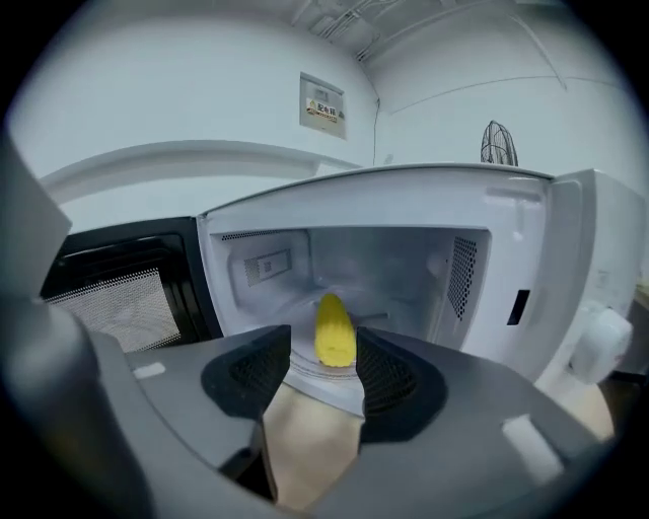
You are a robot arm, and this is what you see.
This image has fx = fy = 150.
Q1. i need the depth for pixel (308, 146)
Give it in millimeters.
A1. 916 mm

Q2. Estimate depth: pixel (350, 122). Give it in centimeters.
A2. 108.0 cm

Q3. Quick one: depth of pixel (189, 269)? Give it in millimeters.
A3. 172 mm

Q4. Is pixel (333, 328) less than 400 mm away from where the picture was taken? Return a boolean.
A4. True

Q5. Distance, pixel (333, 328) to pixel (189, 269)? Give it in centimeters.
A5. 21.0 cm

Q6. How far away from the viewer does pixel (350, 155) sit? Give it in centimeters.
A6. 112.9 cm

